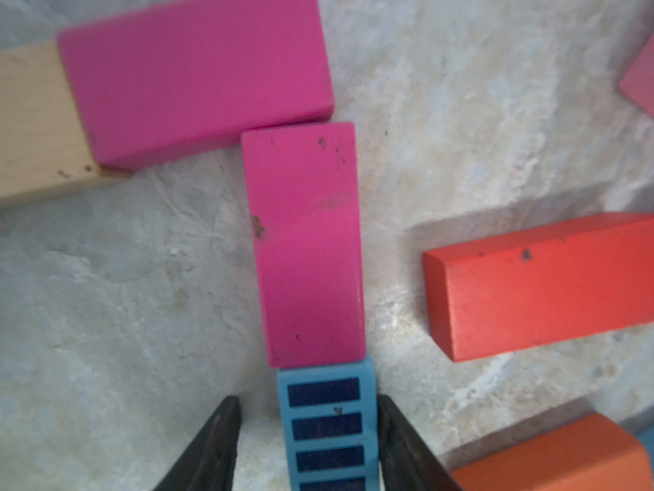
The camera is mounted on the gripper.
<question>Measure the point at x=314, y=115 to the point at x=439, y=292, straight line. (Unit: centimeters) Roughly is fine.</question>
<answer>6 cm</answer>
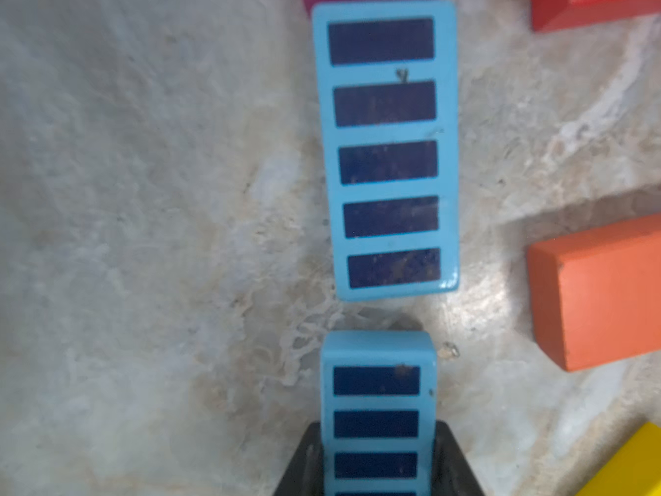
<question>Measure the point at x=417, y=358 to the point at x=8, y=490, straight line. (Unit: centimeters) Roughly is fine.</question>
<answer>12 cm</answer>
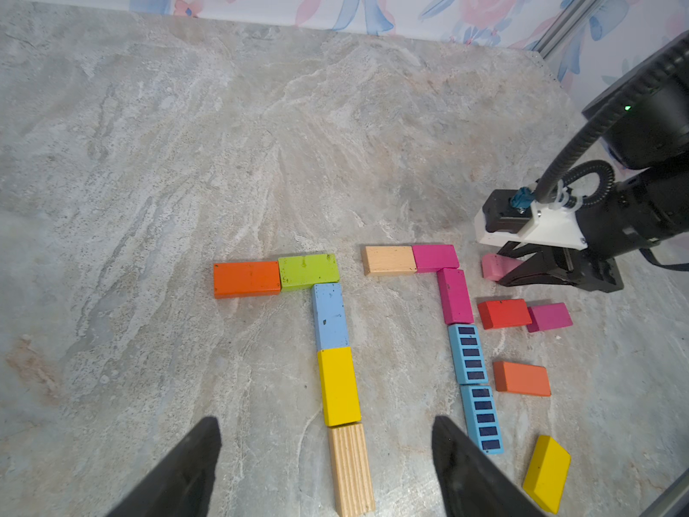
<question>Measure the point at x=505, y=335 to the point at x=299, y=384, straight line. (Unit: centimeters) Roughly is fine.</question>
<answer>25 cm</answer>
